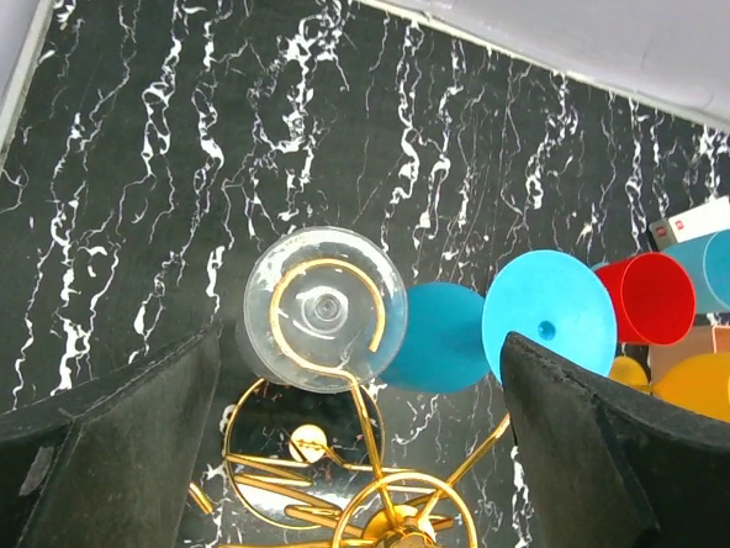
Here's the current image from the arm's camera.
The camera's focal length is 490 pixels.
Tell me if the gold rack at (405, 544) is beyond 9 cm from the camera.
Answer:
Yes.
